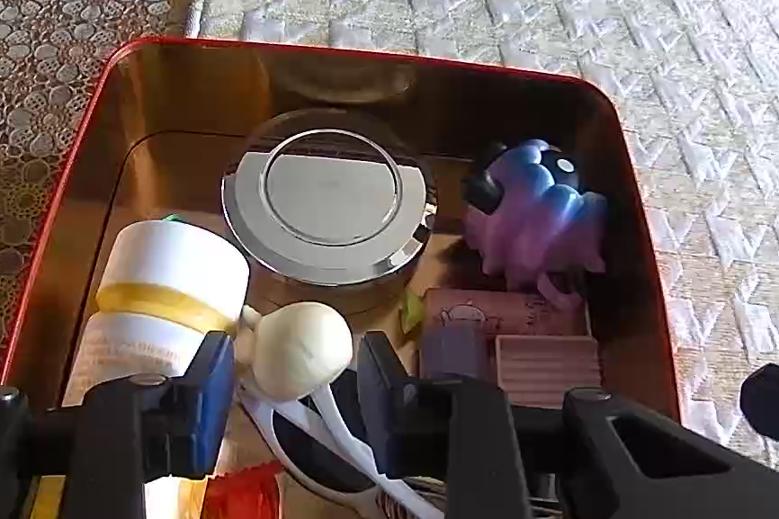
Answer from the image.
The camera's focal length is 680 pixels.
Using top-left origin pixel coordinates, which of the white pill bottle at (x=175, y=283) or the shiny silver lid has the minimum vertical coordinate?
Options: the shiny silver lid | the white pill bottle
the shiny silver lid
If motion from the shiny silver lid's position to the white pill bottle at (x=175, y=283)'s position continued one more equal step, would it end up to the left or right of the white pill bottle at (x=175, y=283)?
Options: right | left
left
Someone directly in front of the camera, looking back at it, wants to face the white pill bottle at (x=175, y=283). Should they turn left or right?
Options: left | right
right
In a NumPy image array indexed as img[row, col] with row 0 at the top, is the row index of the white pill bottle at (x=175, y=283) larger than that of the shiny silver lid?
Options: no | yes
yes
